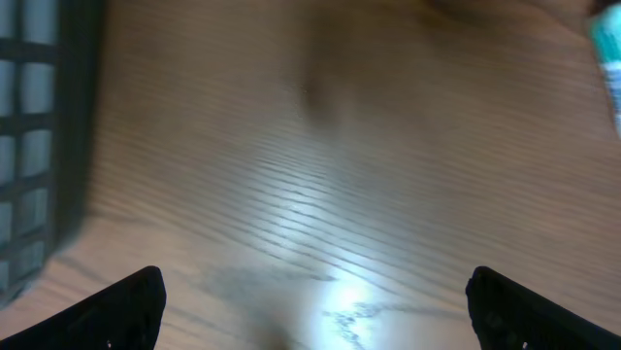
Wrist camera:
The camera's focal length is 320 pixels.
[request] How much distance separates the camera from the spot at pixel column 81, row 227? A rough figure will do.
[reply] approx. 25 centimetres
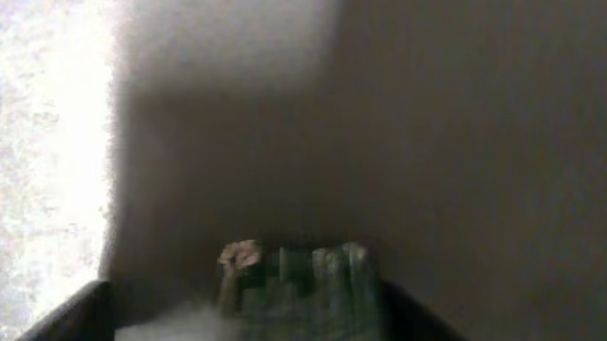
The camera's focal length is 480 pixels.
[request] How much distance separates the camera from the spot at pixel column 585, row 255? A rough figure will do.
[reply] approx. 10 centimetres
